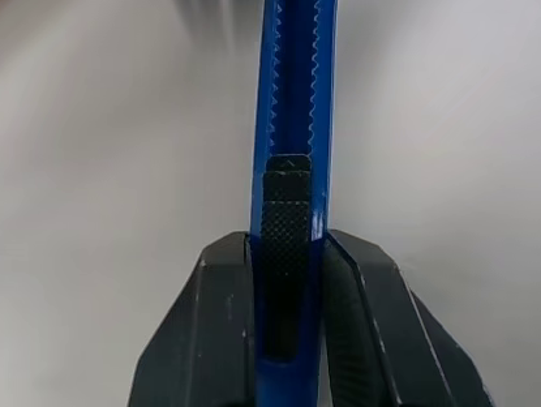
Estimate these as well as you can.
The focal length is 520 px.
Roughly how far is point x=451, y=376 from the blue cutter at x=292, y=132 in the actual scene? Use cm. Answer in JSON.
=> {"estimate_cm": 5.2}
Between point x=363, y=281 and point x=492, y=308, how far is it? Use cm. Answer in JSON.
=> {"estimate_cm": 3.5}
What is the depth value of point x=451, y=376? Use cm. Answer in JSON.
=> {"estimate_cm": 6.2}
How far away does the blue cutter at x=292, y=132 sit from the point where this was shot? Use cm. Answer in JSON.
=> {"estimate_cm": 9.6}
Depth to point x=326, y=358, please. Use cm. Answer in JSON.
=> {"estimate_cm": 9.3}
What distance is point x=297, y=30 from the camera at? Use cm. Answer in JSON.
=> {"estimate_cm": 10.2}
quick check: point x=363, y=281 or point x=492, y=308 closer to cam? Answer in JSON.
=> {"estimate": "point x=363, y=281"}
